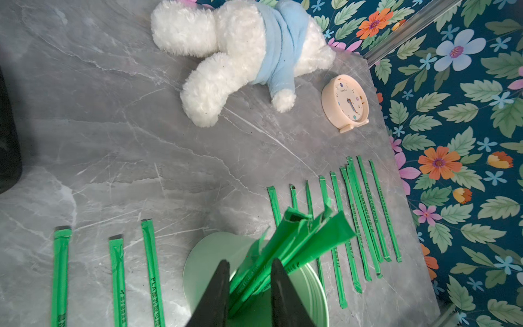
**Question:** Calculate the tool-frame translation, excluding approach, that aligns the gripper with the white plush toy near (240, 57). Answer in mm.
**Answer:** The gripper should go 18 mm to the left and 98 mm up.

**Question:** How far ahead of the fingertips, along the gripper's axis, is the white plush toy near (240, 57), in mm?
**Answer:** Approx. 245 mm.

